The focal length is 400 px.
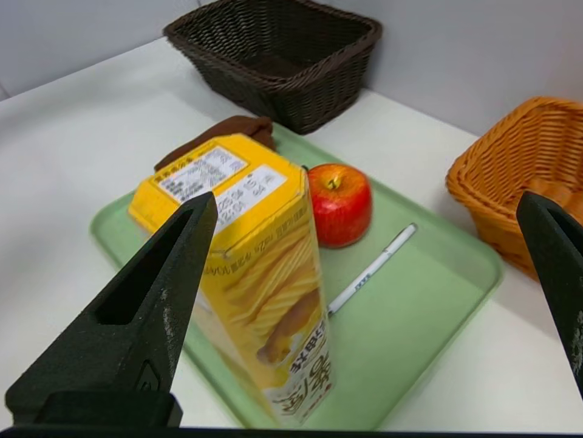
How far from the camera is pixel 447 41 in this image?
18.51 inches

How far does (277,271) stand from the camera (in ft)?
0.55

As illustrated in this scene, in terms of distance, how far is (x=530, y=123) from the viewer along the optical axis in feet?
1.28

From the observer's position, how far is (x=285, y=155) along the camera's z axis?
53.1 cm

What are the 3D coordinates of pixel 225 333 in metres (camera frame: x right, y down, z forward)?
(-0.030, 0.052, 0.183)

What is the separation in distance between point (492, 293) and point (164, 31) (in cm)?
58.5

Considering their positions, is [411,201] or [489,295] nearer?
[489,295]

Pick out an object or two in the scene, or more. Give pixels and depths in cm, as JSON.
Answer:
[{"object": "snack box", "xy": [262, 262], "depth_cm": 15.7}]

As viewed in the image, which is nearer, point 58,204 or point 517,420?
point 517,420

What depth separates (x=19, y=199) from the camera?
0.53m

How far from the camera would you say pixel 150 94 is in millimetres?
688

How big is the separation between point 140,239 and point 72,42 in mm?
548

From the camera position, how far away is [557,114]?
387 millimetres

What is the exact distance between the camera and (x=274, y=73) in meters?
0.67

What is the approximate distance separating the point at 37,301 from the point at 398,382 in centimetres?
35.1

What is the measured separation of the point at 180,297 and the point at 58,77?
863mm

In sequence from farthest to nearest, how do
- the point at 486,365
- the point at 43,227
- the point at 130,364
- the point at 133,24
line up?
the point at 133,24 → the point at 43,227 → the point at 486,365 → the point at 130,364

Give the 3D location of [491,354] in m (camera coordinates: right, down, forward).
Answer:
(0.169, 0.114, 0.315)
